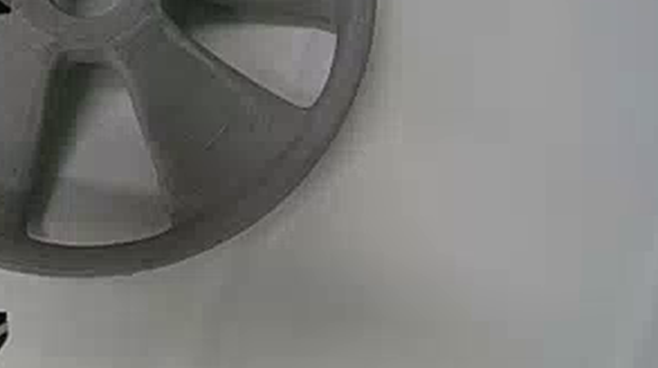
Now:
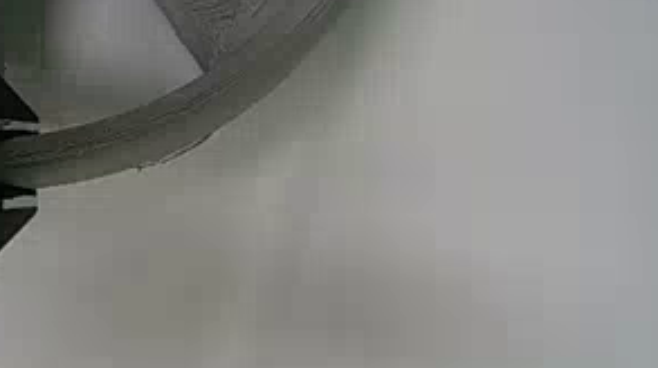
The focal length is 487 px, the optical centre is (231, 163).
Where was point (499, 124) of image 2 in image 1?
[380, 260]
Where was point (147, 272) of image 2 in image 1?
[102, 357]
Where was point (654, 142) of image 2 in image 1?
[498, 280]
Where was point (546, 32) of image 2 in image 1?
[422, 192]
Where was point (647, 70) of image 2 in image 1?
[497, 225]
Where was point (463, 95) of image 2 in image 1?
[354, 237]
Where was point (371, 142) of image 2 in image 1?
[280, 269]
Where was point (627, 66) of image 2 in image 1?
[482, 221]
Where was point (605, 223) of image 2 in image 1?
[455, 339]
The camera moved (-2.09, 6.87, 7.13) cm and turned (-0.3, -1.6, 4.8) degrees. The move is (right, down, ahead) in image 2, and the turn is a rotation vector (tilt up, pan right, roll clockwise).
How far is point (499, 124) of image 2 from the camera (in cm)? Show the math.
Match in image 1: (380, 260)
Lens distortion: small
Corrected for the turn = (380, 260) rotated by (0.3, 1.6, -4.8) degrees = (402, 245)
Disparity in y = 245 - 124 = 121 px
Pixels from centre = 245 - 163 = 82 px
Depth = (focal length · move down - pixels from centre · move ahead) / disparity = (487 · 6.87 - 82 · 7.13) / 121 = (3345.69 - 584.66) / 121 = 2761.03 / 121 = 22.8 cm
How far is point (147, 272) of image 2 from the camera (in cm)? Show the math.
Match in image 1: (102, 357)
Lens distortion: small
Corrected for the turn = (102, 357) rotated by (0.3, 1.6, -4.8) degrees = (133, 362)
Disparity in y = 362 - 272 = 90 px
Pixels from centre = 362 - 163 = 199 px
Depth = (focal length · move down - pixels from centre · move ahead) / disparity = (487 · 6.87 - 199 · 7.13) / 90 = (3345.69 - 1418.87) / 90 = 1926.82 / 90 = 21.4 cm
